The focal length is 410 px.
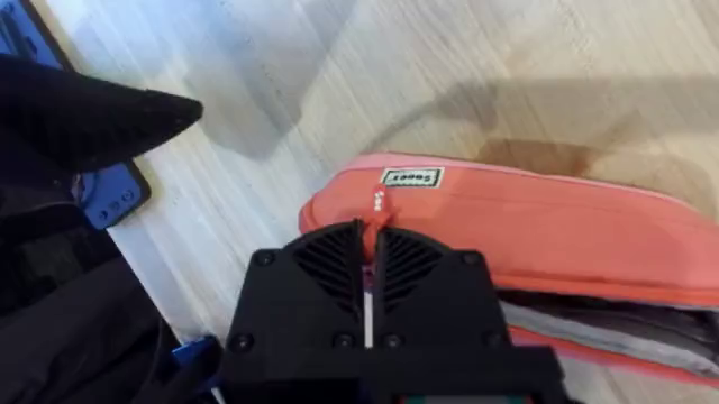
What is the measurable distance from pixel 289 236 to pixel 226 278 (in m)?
0.076

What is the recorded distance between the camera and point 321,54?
11.03 inches

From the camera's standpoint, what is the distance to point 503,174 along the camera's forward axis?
0.716 ft

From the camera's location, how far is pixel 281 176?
0.311 meters

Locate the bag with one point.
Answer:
[539,226]

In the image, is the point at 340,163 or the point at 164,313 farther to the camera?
the point at 164,313

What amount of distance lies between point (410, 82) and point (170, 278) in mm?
272

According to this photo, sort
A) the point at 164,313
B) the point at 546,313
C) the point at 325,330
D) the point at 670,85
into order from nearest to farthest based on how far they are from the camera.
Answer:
1. the point at 325,330
2. the point at 546,313
3. the point at 670,85
4. the point at 164,313

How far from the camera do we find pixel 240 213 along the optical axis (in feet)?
1.081

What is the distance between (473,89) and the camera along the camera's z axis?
25.7 cm

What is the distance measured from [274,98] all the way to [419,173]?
0.134 meters

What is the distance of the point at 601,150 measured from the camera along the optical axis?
244 millimetres

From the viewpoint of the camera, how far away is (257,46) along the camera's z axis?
292mm

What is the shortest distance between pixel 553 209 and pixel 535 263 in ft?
0.104

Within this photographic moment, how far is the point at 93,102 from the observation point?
173 mm

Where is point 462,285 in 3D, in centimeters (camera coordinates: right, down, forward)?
(3.2, 2.9, 13.3)

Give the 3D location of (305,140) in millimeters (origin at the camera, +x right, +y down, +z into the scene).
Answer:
(-43, -40, 299)

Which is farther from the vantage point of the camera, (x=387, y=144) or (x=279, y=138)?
(x=279, y=138)
